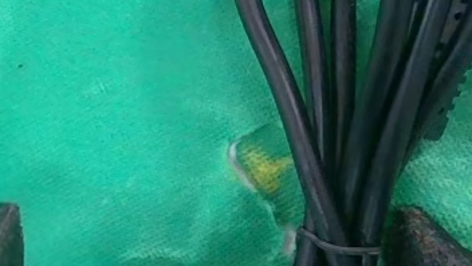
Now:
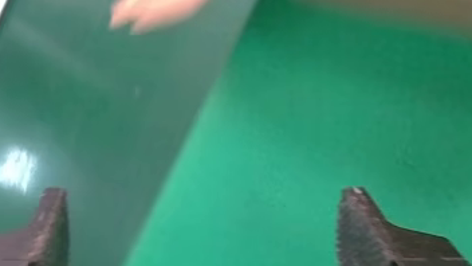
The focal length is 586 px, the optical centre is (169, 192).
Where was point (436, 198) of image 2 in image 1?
out of view
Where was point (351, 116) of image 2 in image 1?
out of view
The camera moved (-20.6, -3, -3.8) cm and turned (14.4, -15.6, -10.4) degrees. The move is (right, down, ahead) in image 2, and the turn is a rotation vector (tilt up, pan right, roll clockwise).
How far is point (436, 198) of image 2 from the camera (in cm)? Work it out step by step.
Match in image 1: out of view, so can't triangulate
Depth: about 28.8 cm
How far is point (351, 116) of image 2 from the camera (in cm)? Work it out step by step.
Match in image 1: out of view, so can't triangulate
Depth: about 31.9 cm
